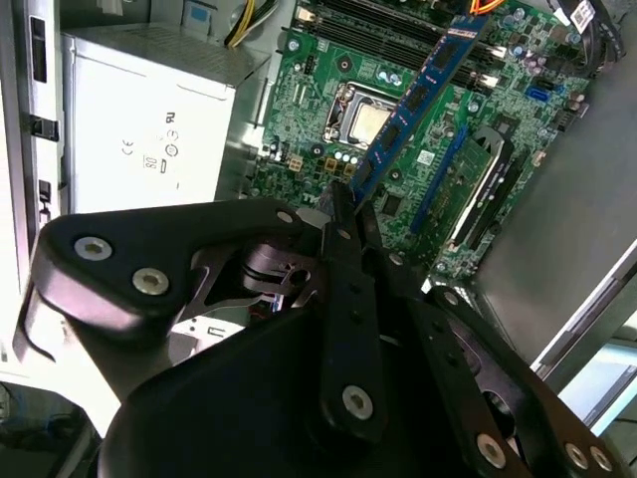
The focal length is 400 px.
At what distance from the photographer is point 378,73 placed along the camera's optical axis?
31.6cm

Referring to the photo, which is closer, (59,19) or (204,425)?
(204,425)

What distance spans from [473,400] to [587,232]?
266mm

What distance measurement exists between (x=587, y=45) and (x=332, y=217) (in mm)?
242

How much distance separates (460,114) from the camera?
0.333m

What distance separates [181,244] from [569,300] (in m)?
0.292

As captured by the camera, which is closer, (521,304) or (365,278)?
(365,278)

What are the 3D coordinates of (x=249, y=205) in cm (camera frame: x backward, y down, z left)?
(-10.9, -0.9, 1.9)

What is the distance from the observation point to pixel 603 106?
0.297 m

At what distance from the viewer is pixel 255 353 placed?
0.074 metres

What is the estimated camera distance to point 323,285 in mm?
95

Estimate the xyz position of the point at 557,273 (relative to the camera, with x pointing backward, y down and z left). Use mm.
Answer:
(-299, 28, -184)

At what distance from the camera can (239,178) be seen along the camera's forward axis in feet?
1.122

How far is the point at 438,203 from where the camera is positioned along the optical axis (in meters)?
0.340

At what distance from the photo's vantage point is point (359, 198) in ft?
0.501

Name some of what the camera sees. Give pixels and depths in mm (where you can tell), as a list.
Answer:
- ram (409, 105)
- green motherboard (319, 109): 334 mm

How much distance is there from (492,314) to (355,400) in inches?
13.53

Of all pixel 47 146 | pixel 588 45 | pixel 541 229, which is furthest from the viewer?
pixel 541 229
